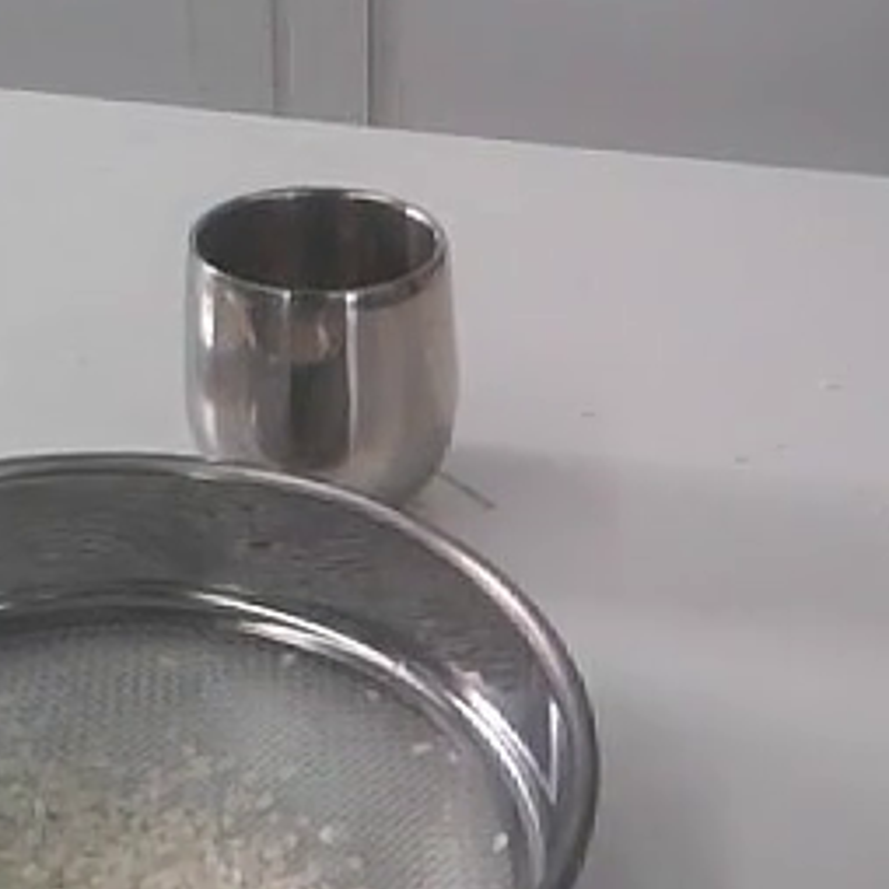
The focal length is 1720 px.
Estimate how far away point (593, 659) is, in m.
0.45
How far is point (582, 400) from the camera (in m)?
0.56
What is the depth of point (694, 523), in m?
0.51
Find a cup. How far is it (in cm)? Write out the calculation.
Pixel: (320, 320)
Edge pixels: (187, 344), (453, 344)
Apparent size = 453 - 187 = 266 px
Actual size ≈ 7.2 cm
Distance = focal length * actual size / apparent size = 1720 * 7.2 / 266 = 46.6 cm
